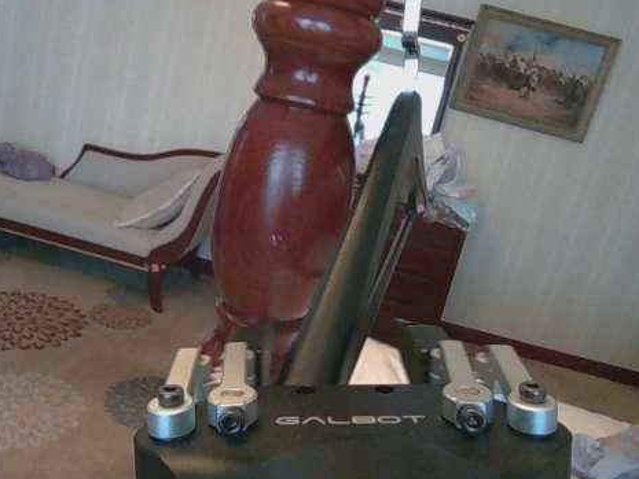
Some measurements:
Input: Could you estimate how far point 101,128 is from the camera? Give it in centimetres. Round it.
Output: 334 cm
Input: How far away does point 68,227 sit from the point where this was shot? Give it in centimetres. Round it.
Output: 274 cm
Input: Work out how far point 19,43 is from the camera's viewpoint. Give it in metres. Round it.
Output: 3.25 m
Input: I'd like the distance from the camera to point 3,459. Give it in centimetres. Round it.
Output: 163 cm
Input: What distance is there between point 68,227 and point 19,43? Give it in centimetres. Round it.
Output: 140 cm
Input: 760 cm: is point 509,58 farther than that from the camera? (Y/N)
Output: N
